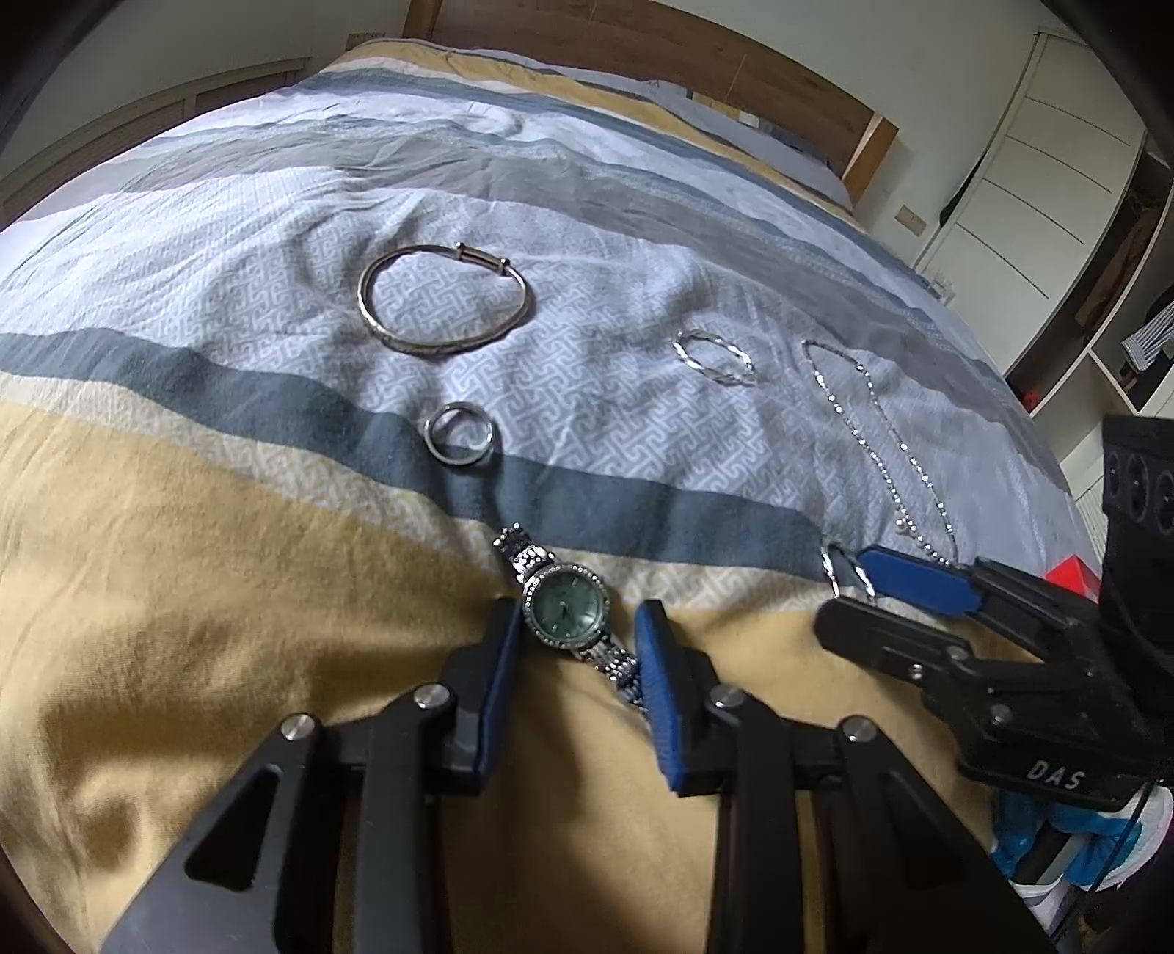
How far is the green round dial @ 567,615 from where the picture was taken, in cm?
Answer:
~10.6 cm
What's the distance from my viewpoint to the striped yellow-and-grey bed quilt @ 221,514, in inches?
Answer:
~3.0 in
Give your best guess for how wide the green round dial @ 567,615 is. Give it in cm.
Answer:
~1.7 cm
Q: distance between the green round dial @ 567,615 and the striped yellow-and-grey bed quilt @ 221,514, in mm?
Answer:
~85 mm
